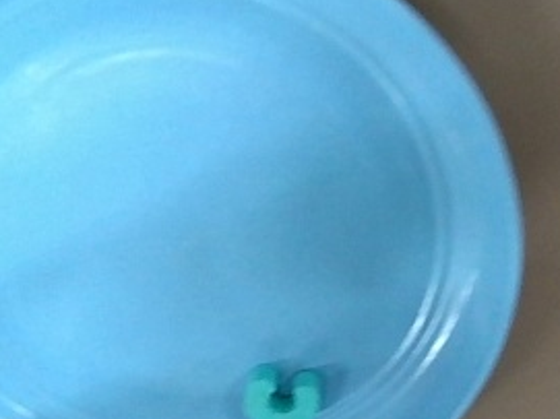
So how far away from us is the spot at x=172, y=397 in this picture? 0.268 metres
What's the camera's distance to the spot at x=356, y=69? 0.220 metres
Who's farther from the camera here, the spot at x=308, y=353 or the spot at x=381, y=116? the spot at x=308, y=353
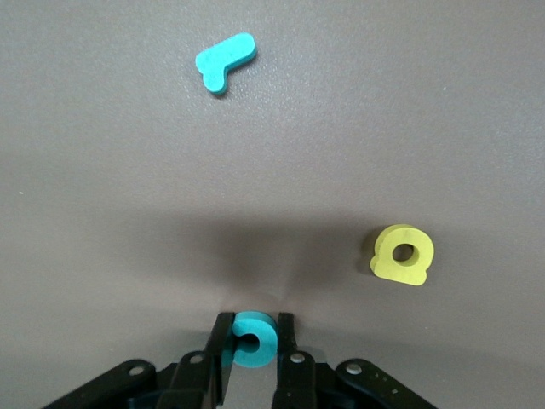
So how far away from us is the spot at x=345, y=286 in this picture? 0.154 metres
What's the camera's distance to the spot at x=81, y=347? 0.158 metres
Who's farther from the camera here, the spot at x=216, y=72 or the spot at x=489, y=376? the spot at x=489, y=376
